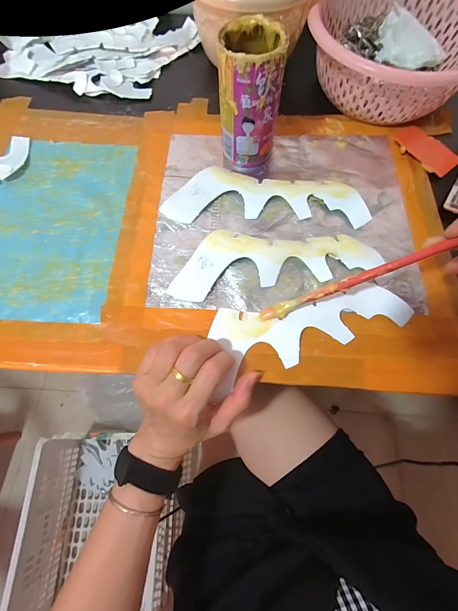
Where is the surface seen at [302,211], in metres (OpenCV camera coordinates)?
(0.084, -0.107, 0.324)

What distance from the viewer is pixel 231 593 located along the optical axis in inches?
12.33

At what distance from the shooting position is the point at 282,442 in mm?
349

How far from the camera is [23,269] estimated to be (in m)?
0.297

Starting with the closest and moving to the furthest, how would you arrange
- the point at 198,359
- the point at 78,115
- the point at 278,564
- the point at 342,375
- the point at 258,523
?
the point at 198,359 → the point at 342,375 → the point at 278,564 → the point at 258,523 → the point at 78,115

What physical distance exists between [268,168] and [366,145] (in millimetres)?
137

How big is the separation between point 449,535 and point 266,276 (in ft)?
3.363

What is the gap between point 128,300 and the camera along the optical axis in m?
0.288

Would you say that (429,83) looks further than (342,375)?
Yes

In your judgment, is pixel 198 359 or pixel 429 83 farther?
pixel 429 83

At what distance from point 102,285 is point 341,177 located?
0.303 m

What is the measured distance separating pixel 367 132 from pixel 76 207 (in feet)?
1.266

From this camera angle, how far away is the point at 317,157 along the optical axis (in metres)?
0.359

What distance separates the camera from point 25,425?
896mm

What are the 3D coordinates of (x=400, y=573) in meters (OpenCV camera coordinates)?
(0.141, 0.220, 0.233)

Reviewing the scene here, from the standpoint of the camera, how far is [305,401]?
1.197 feet

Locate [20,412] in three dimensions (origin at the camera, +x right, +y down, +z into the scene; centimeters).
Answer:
(-67.0, 34.3, 91.5)

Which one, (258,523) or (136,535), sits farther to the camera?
(258,523)

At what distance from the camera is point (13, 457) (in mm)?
860

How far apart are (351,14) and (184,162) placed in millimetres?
324

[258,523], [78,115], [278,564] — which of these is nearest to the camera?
[278,564]

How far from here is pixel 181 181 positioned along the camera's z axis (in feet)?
1.127

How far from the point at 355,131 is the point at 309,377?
33.4 cm
